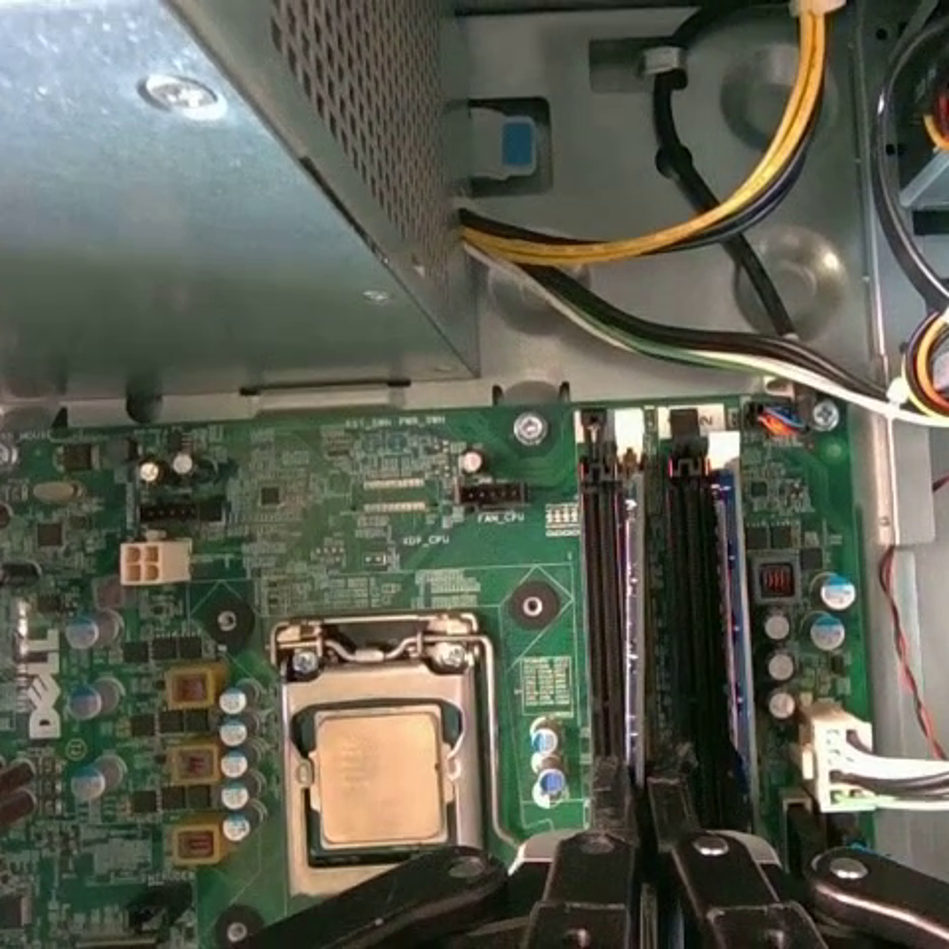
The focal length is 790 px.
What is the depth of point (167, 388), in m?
0.195
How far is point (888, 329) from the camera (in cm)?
20.2
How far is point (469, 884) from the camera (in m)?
0.092
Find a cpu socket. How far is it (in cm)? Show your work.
Position in the image: (380, 760)
Edge pixels: (284, 759), (479, 747)
Size in the image = √((479 − 284)² + (759 − 747)²) = 195 px
True size ≈ 4.6 cm
Depth = focal length × true size ÷ size in the image = 790 × 4.6 ÷ 195 = 18.6 cm
